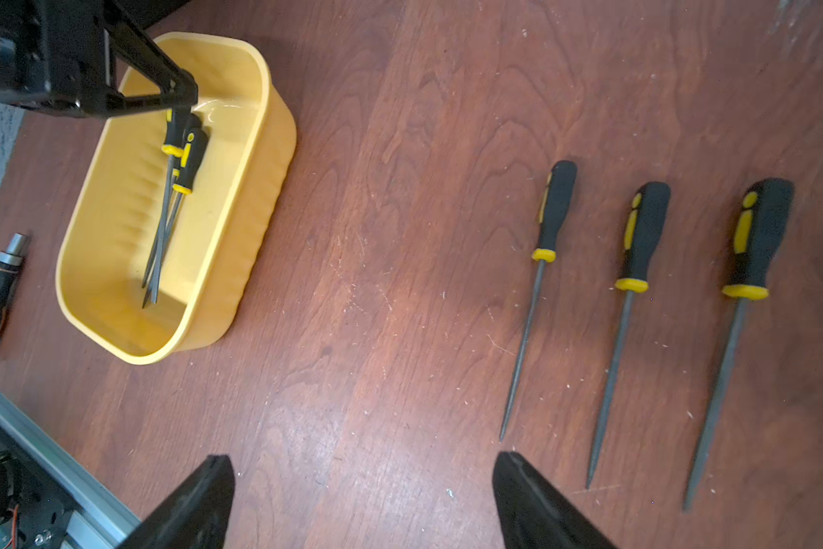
to reach the yellow storage box at (x=226, y=210) the gripper should move how much each direction in its frame
(Unit: meters) Format: JSON Use signs: + is right and down and forward.
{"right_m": -0.102, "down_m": -0.030, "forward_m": 0.169}
